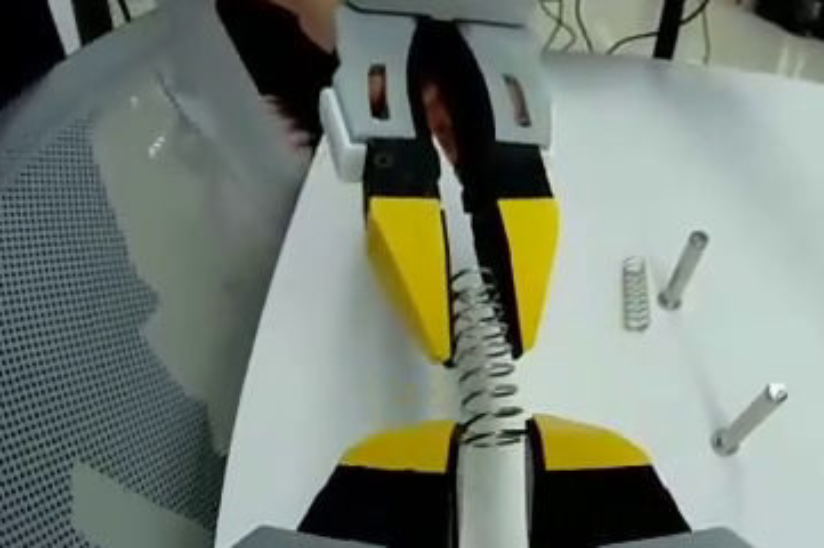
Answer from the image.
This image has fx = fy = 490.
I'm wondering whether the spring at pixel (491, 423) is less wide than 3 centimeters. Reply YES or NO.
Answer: YES
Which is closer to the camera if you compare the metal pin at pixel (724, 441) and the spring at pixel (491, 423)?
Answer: The spring
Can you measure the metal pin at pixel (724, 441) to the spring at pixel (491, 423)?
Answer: Around 0.169 meters
